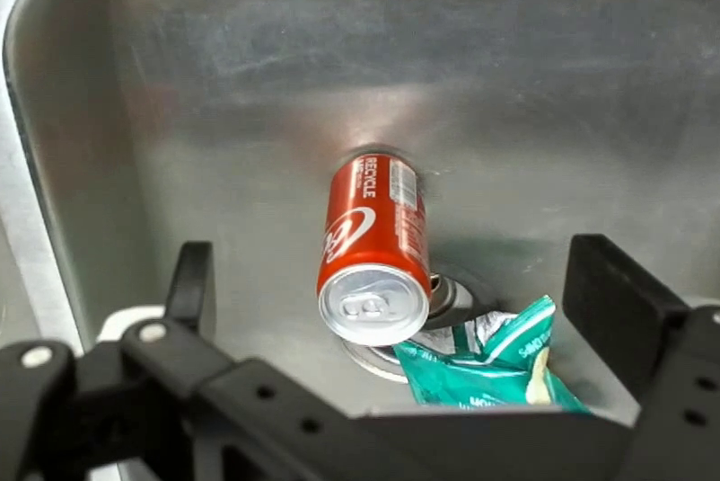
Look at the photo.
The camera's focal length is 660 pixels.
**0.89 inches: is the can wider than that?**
yes

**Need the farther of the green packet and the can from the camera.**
the green packet

